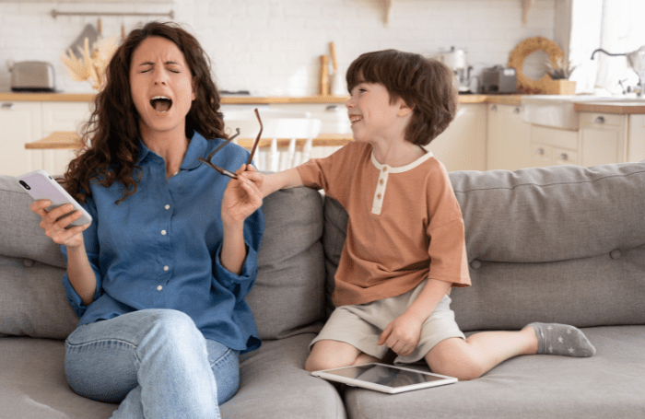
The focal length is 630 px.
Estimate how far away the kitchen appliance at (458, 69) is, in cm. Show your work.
Opposite edges: (444, 51), (470, 92)
Actual span ≈ 39.4 cm
Apparent span = √((470 - 444)² + (92 - 51)²) = 49 px
Distance from the camera = focal length · actual span / apparent span = 630 · 39.4 / 49 = 506.6 cm
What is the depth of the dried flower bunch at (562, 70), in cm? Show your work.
Opposite edges: (546, 66), (578, 66)
Actual span ≈ 25.3 cm
Apparent span = 578 - 546 = 32 px
Distance from the camera = focal length · actual span / apparent span = 630 · 25.3 / 32 = 498.1 cm
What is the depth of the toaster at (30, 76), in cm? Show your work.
Opposite edges: (10, 76), (54, 76)
Actual span ≈ 33.2 cm
Apparent span = 54 - 10 = 44 px
Distance from the camera = focal length · actual span / apparent span = 630 · 33.2 / 44 = 475.4 cm
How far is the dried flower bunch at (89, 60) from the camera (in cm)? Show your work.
Opposite edges: (60, 56), (112, 56)
Actual span ≈ 25.7 cm
Apparent span = 112 - 60 = 52 px
Distance from the camera = focal length · actual span / apparent span = 630 · 25.7 / 52 = 311.4 cm
